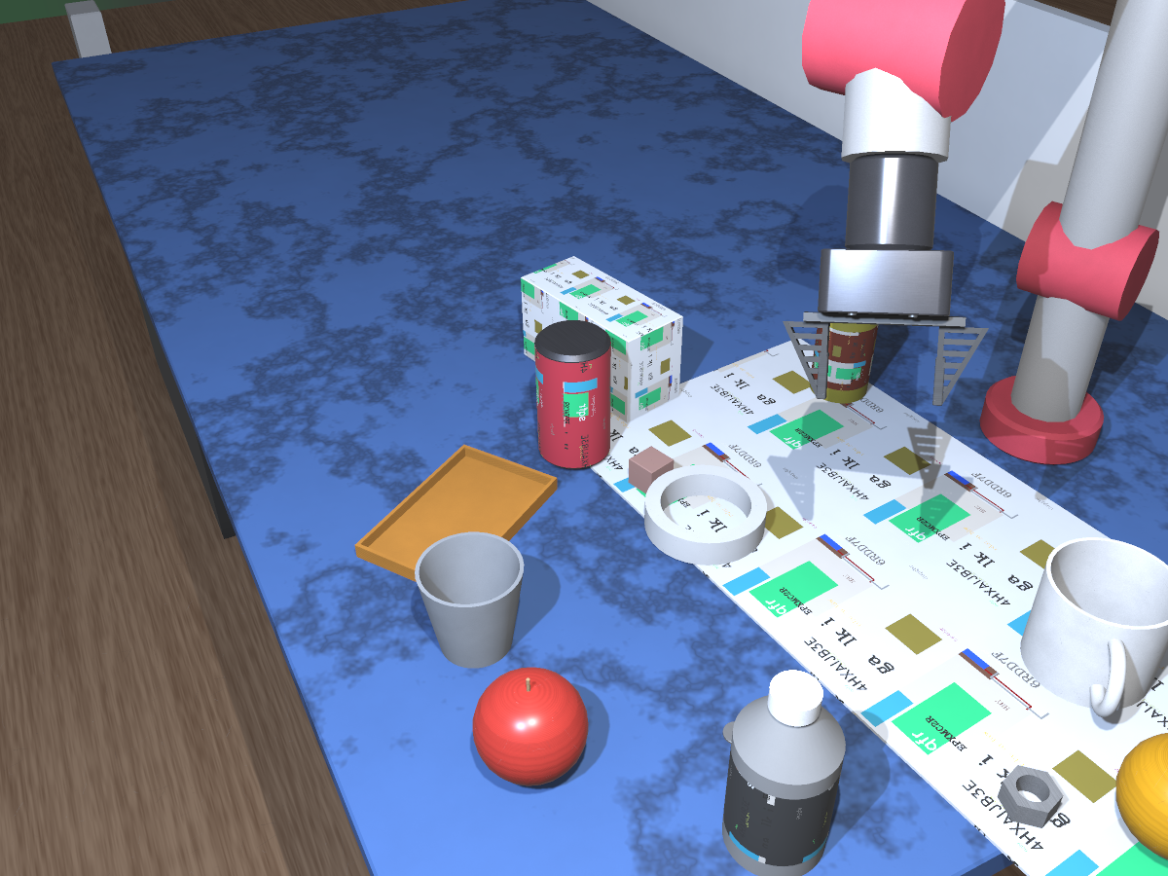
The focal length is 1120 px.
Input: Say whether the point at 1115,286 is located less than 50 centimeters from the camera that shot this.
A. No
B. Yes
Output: A. No
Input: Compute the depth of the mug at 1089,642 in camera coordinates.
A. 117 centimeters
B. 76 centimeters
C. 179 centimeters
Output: B. 76 centimeters
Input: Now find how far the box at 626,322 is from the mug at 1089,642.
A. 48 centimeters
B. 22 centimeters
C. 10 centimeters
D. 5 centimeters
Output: A. 48 centimeters
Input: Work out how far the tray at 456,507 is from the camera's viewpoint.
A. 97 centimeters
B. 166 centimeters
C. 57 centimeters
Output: A. 97 centimeters
